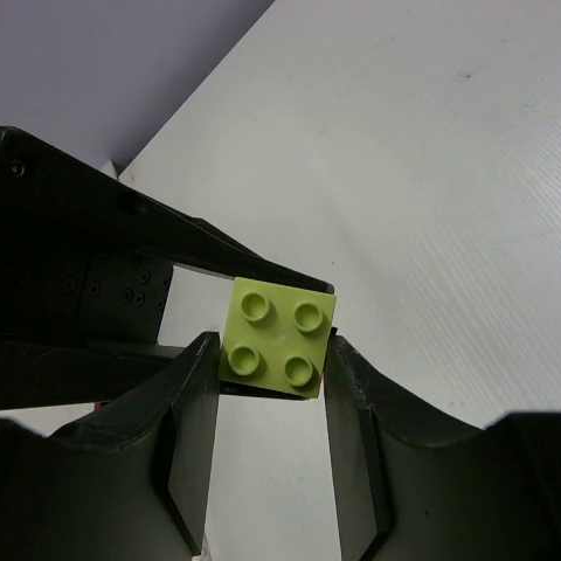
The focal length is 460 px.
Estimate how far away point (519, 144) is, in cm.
33.6
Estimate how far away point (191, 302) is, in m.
0.514
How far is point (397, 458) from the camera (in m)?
0.056
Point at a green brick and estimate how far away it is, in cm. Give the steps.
Location: (277, 332)
Opposite edges: (266, 388), (286, 286)
Apparent span = √((286 - 266)² + (388 - 286)²) = 104 px
Real span ≈ 3.1 cm
Distance from the camera = focal length × real span / apparent span = 460 × 3.1 / 104 = 13.7 cm
